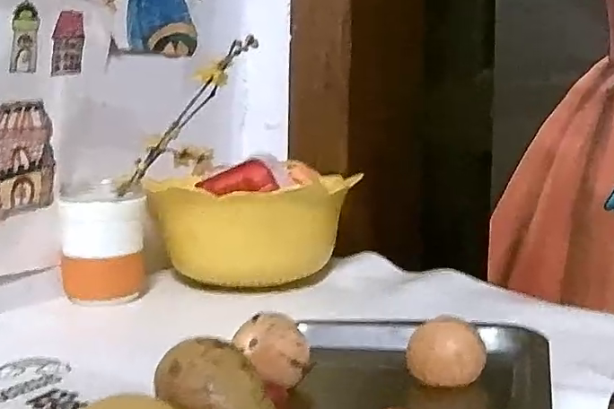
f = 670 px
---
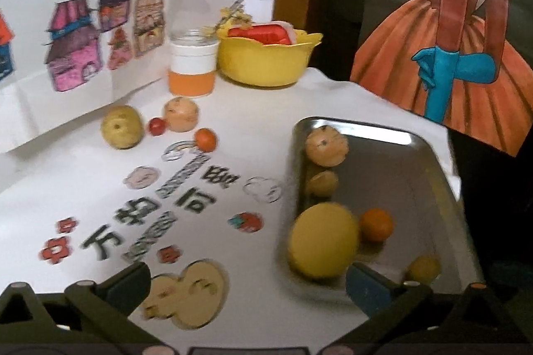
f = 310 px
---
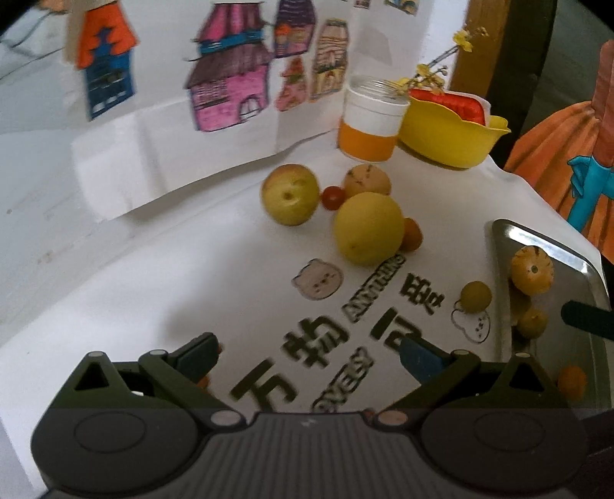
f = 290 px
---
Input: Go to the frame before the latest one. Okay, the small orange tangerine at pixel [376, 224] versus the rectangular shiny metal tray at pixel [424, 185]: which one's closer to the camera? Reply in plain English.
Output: That would be the small orange tangerine.
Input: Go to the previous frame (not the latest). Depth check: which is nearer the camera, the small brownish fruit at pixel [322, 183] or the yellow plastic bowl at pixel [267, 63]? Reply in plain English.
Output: Pretty sure it's the small brownish fruit.
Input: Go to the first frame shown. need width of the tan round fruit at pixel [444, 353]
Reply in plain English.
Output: 4.8 cm wide.
